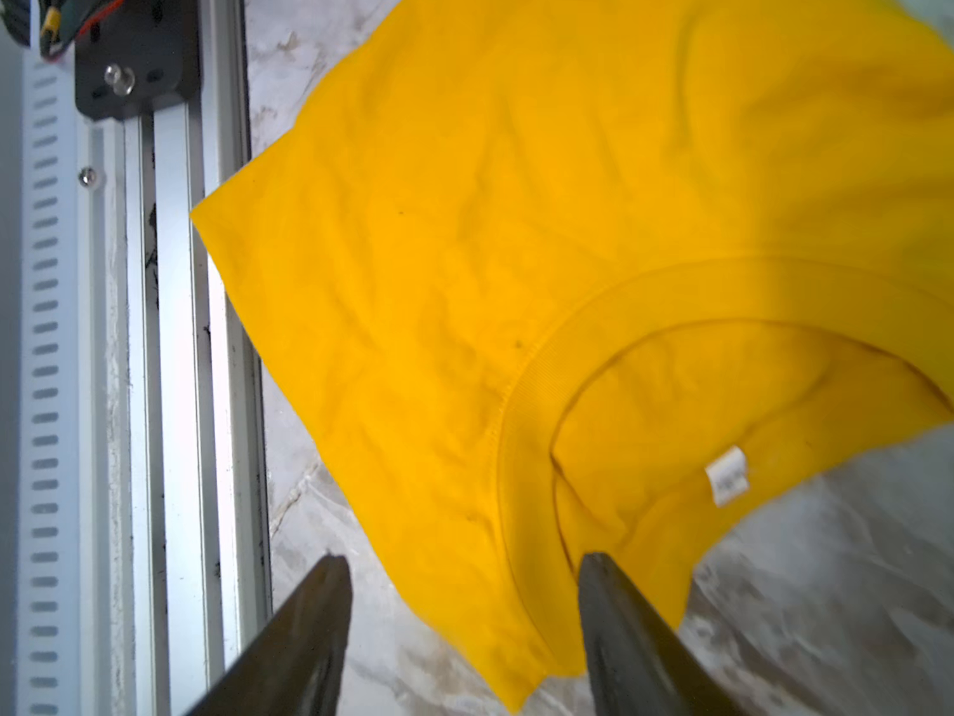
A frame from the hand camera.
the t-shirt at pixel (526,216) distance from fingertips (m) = 0.120
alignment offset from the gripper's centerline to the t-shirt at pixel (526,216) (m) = 0.022 to the right; 0.051 up
